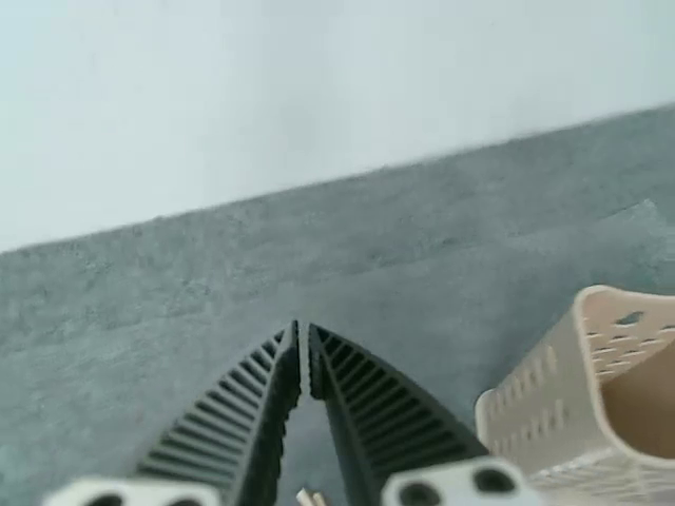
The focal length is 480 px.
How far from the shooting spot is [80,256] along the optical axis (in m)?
0.401

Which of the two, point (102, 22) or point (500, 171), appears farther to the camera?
point (500, 171)

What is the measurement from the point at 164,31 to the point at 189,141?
92 millimetres

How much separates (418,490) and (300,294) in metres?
0.319

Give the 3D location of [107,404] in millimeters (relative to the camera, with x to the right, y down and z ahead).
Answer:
(-161, 106, 337)

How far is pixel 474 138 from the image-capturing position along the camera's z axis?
1.555 feet

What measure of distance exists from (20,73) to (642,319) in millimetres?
381

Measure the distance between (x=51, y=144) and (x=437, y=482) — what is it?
0.369m

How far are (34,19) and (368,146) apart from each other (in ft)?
0.870

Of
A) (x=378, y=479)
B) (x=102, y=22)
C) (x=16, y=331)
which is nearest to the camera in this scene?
(x=378, y=479)

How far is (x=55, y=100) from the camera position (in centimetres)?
32.0

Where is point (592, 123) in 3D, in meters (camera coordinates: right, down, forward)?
(0.273, -0.138, 0.510)

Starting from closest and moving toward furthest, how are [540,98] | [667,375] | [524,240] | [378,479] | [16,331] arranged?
[378,479] < [667,375] < [16,331] < [524,240] < [540,98]

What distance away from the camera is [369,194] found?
44.8 cm

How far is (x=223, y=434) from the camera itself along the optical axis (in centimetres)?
8.8

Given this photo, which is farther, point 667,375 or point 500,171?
point 500,171

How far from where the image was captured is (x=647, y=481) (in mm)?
200

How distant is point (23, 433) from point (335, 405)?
322 millimetres

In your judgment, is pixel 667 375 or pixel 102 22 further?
pixel 102 22

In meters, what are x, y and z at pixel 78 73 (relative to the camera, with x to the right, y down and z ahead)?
(-0.166, -0.117, 0.310)

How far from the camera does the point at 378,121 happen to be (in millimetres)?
419

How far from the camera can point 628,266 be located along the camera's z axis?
41.2 cm

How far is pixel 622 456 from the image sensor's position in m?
0.174
